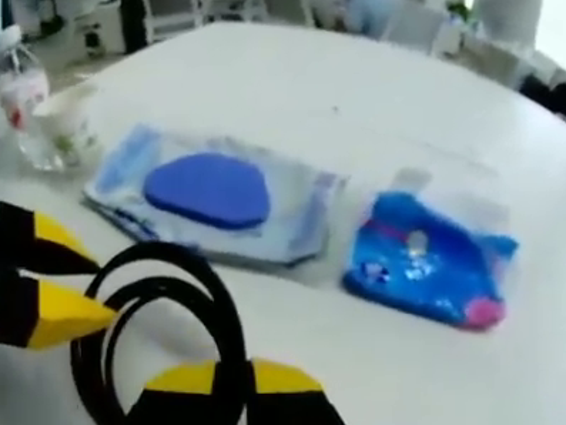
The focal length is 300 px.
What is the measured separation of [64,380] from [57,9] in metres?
5.587

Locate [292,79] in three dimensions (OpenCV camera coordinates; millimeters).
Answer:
(23, -215, 459)

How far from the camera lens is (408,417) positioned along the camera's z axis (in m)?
0.137

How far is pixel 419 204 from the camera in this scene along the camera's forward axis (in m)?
0.197

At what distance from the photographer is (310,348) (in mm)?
166

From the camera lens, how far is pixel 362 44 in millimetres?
705

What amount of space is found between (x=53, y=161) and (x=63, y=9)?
529.7 cm

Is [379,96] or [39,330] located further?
[379,96]

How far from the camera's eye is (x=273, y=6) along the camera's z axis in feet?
5.805

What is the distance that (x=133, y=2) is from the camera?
7.390 ft

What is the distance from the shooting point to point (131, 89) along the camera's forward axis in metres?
0.432

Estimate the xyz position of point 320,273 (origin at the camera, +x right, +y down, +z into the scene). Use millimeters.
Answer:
(26, 41, 206)

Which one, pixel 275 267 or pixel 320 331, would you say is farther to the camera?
pixel 275 267

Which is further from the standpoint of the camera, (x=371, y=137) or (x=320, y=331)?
(x=371, y=137)

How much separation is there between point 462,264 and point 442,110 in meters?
0.344

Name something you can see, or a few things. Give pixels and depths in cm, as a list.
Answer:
- paper cup [62, 123]: 21.5 cm
- blue packet [429, 258]: 20.2 cm
- plastic bottle [23, 101]: 20.6 cm
- white table [330, 73]: 49.4 cm

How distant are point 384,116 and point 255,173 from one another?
0.234 meters

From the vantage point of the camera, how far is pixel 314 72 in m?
0.494
